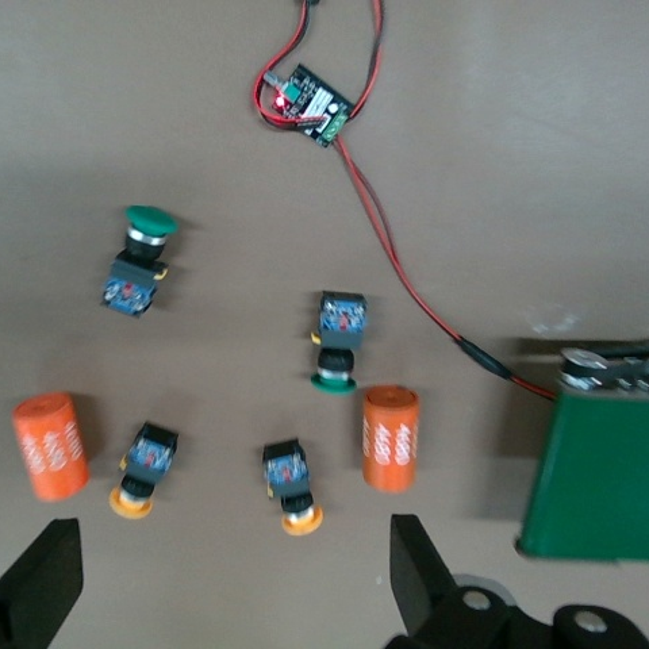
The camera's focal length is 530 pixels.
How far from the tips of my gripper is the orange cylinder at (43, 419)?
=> 31.4 centimeters
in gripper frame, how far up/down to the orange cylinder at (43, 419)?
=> down: 3.3 centimeters
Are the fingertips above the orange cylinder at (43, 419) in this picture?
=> no
